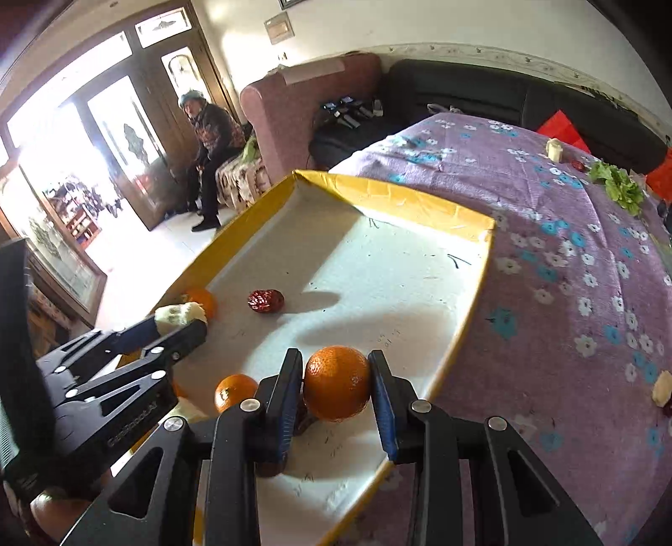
For this image, is the camera closer to pixel column 404, row 302 or not, when compared with pixel column 403, row 421? Yes or no?

No

Looking at this photo, what's the depth of pixel column 383, row 261?

Roughly 0.227 metres from the viewpoint.

Which of these two is further from the camera: pixel column 353, row 451, pixel column 358, row 111?

Probably pixel column 358, row 111.

Seen from the camera, which is farther off, pixel column 178, row 118 or pixel column 308, row 156?

Pixel column 178, row 118 is the more distant one.

